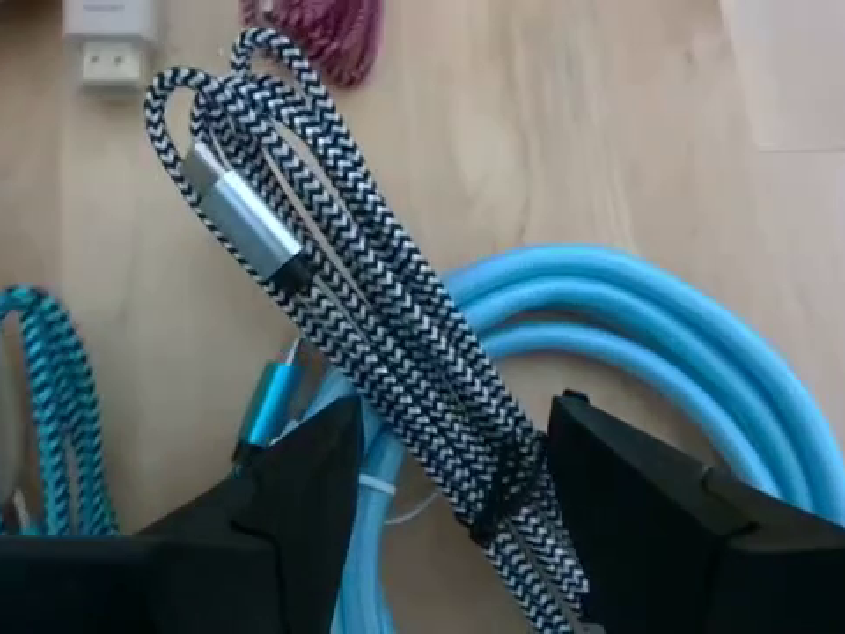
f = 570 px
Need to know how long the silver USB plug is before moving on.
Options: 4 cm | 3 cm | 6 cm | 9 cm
3 cm
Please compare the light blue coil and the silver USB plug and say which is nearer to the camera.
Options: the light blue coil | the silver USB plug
the silver USB plug
